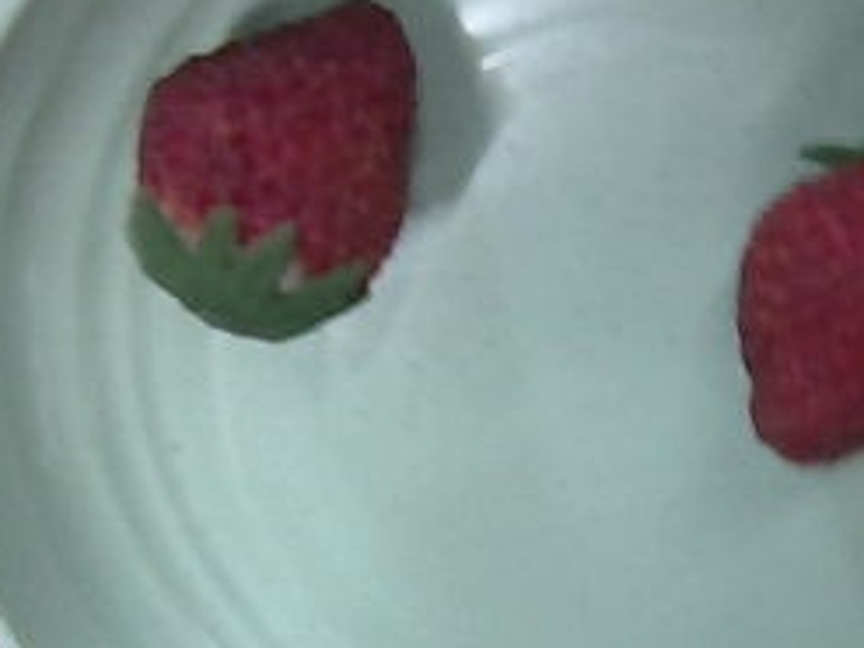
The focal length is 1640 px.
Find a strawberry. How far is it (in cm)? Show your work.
Position in the image: (271, 148)
Edge pixels: (257, 334), (286, 27)
Apparent size = sqrt((286 - 257)^2 + (334 - 27)^2) = 308 px
Real size: about 3.3 cm
Depth = focal length * real size / apparent size = 1640 * 3.3 / 308 = 17.6 cm
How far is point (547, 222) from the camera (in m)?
0.197
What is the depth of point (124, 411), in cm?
21.7
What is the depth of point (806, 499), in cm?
21.3
